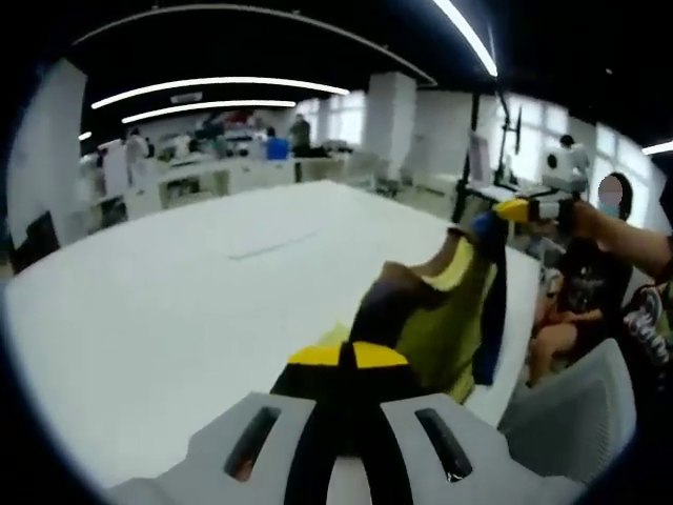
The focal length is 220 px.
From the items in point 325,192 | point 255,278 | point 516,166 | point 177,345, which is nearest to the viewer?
point 177,345

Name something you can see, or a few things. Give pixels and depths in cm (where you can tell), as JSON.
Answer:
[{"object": "white table", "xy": [189, 305], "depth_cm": 32.0}, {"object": "garment", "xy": [436, 315]}]

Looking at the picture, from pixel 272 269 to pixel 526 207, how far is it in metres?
0.463

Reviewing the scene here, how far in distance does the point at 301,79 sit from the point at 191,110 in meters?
3.039

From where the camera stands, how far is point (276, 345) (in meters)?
0.283

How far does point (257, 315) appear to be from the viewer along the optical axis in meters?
0.331

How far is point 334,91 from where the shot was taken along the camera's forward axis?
4.837 meters

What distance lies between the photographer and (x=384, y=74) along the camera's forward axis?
3576mm

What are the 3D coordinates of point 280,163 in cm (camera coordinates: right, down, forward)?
(-73.0, -94.4, 231.2)

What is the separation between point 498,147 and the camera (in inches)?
130.02

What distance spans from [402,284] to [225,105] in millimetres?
6625

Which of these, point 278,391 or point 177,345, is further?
point 177,345

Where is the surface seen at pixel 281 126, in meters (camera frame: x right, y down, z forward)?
(-1.833, -3.458, 5.550)

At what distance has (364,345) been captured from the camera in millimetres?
108

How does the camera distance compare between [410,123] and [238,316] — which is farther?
[410,123]

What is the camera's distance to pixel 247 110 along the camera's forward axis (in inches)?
193.35

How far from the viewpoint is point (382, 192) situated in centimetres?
335.4

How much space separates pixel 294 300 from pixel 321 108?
643.0cm
